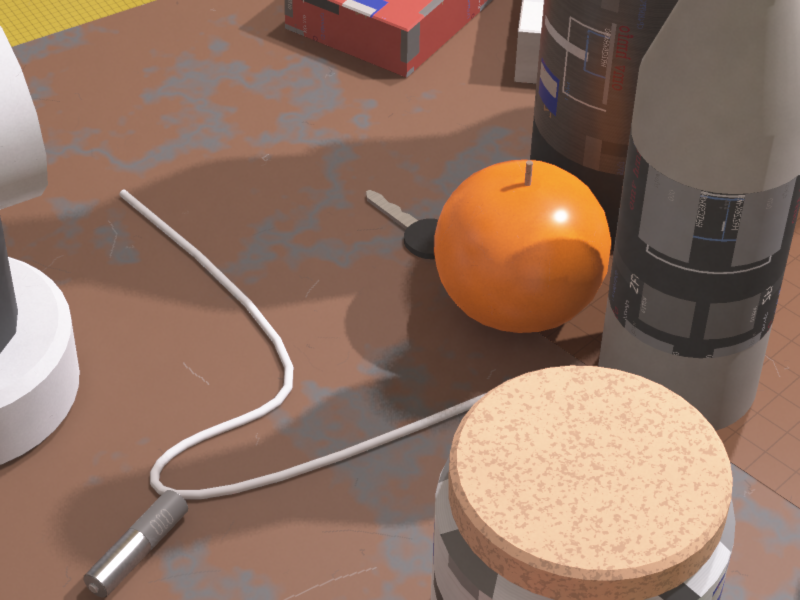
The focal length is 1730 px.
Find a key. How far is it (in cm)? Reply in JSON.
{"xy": [414, 228], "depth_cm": 71.0}
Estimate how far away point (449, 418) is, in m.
0.638
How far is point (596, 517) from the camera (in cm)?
47.3
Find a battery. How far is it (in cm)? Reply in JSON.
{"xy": [135, 543], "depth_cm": 58.1}
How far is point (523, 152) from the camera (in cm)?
75.2
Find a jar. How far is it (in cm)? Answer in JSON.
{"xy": [583, 494], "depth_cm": 47.9}
